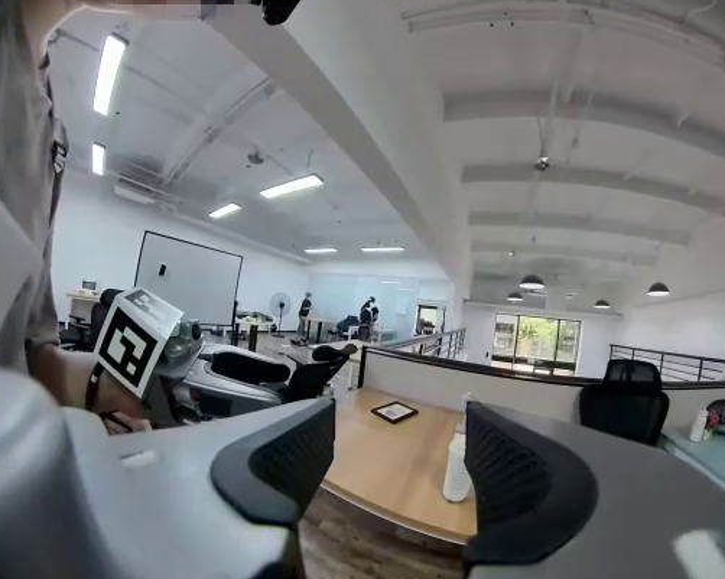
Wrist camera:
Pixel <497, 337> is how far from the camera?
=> Approximately 5.12 m.
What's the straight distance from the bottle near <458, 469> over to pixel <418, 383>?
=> Approximately 0.79 m.
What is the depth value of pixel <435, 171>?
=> Approximately 2.11 m.
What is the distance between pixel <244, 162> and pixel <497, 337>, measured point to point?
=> Approximately 6.98 m.
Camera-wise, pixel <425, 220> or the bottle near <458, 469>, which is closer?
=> The bottle near <458, 469>.
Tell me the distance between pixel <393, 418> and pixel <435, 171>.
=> Approximately 2.33 m.
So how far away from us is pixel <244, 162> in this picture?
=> Approximately 3.44 m.
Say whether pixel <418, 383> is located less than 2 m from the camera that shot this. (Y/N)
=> Y.
